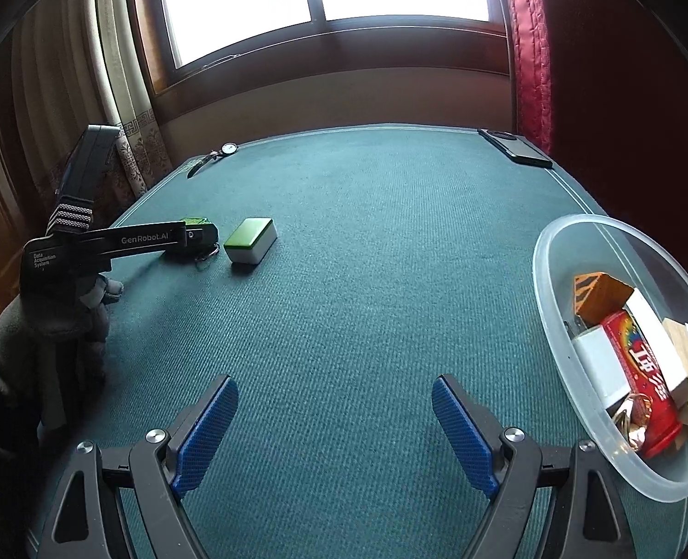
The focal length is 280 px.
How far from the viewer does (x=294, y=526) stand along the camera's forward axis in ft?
0.291

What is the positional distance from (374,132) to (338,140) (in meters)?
0.070

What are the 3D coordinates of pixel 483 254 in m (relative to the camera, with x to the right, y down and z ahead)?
(0.107, -0.021, 0.198)

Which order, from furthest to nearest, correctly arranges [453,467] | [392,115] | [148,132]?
[148,132]
[392,115]
[453,467]

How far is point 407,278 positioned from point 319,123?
2.064ft

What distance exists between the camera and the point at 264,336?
16.8 cm

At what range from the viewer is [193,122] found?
0.689 m

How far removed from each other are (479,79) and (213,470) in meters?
0.805

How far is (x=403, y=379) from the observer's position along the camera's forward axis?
0.452 feet

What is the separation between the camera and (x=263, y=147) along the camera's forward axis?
49.5cm

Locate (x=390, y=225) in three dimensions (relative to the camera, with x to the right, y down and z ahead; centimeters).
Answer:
(3.9, -4.6, 23.5)

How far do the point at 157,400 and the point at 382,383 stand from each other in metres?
0.141

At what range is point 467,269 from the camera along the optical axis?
188 mm

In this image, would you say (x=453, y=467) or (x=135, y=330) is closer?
(x=453, y=467)

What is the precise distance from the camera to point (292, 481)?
105 mm

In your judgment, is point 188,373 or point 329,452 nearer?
point 329,452

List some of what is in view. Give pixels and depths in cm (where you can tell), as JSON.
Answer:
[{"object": "clear plastic bowl", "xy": [546, 270]}, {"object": "dark phone", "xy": [516, 151], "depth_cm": 34.6}]

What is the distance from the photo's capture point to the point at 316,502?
97mm
